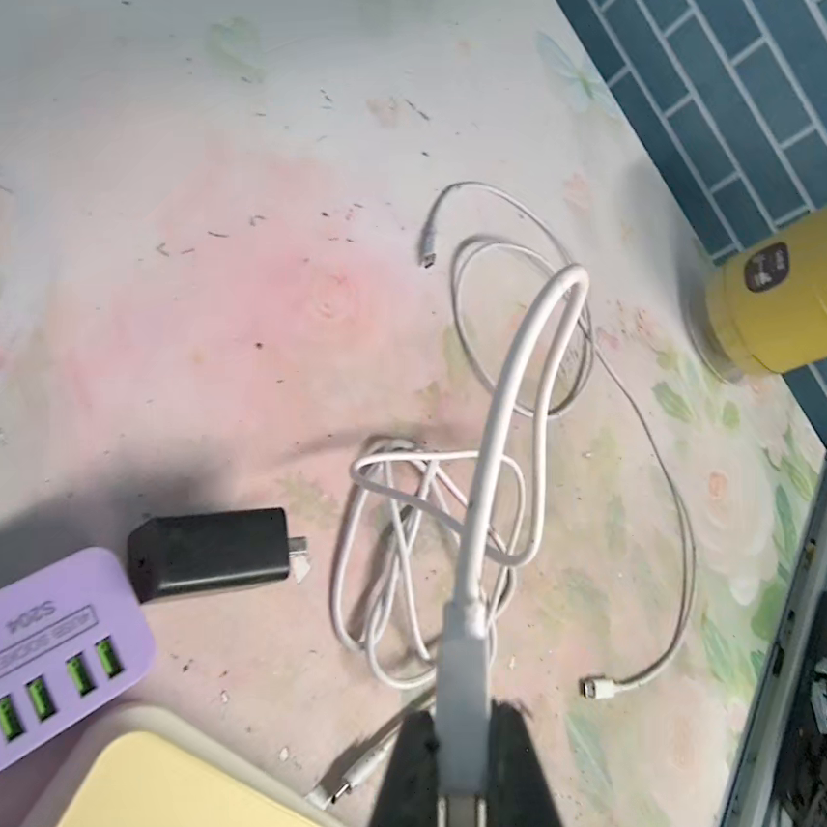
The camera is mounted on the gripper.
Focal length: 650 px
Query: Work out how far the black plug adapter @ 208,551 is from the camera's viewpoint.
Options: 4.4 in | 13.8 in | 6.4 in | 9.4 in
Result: 9.4 in
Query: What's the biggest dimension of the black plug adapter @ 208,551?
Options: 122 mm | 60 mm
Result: 60 mm
